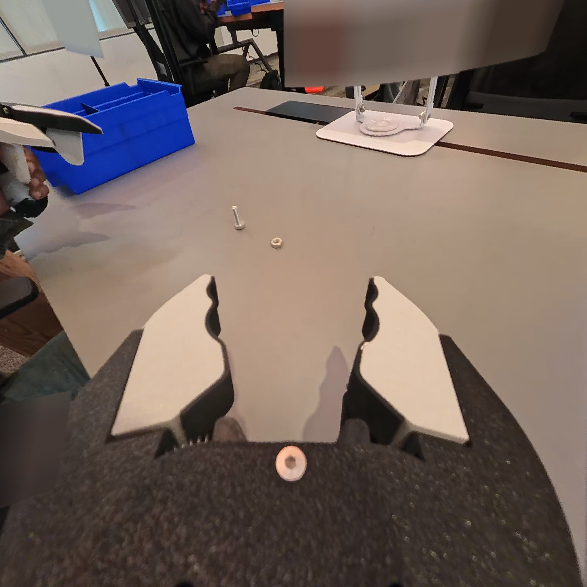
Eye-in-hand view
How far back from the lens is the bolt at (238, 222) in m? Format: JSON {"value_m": 0.335}
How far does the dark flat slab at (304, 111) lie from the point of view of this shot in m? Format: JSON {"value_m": 0.615}
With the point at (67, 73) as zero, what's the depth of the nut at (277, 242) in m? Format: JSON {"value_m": -3.033}
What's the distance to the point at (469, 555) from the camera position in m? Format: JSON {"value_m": 0.039}
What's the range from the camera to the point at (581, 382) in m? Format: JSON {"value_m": 0.179}
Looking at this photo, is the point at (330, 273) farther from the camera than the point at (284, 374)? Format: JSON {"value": true}
